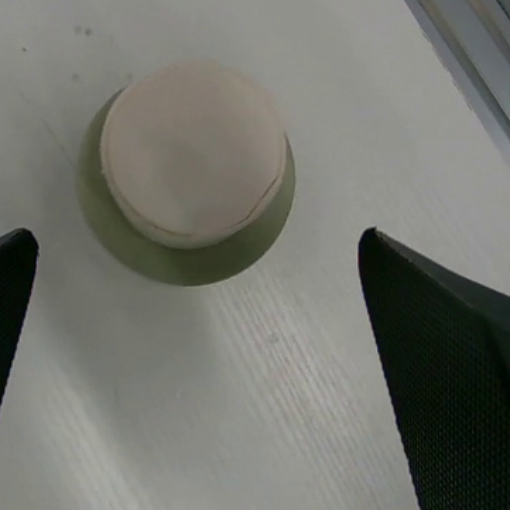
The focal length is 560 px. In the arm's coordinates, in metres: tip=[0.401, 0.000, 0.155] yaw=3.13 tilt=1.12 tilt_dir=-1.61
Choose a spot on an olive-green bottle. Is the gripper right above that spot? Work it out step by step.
Olive-green bottle: pixel (194, 174)
Where the gripper would land: (198, 241)
Offset right in the picture ≈ -0.002 m
Offset up in the picture ≈ 0.014 m
Picture right, in the arm's axes = (cos(yaw), sin(yaw)) = (cos(3.13), sin(3.13)) = (-1.000, 0.012)
Picture up, in the arm's axes = (-sin(yaw), cos(yaw)) = (-0.012, -1.000)
Move = offset right × picture right + offset up × picture up = -0.002 × (-1.000, 0.012) + 0.014 × (-0.012, -1.000) = (0.002, -0.014) m
Goal = tip + move = (0.401, 0.000) + (0.002, -0.014) = (0.403, -0.014) m
Length of the move = √(0.002² + (-0.014)²) = 0.014 m
Lined up (within 0.02 m)? 0.014 < 0.02, so yes
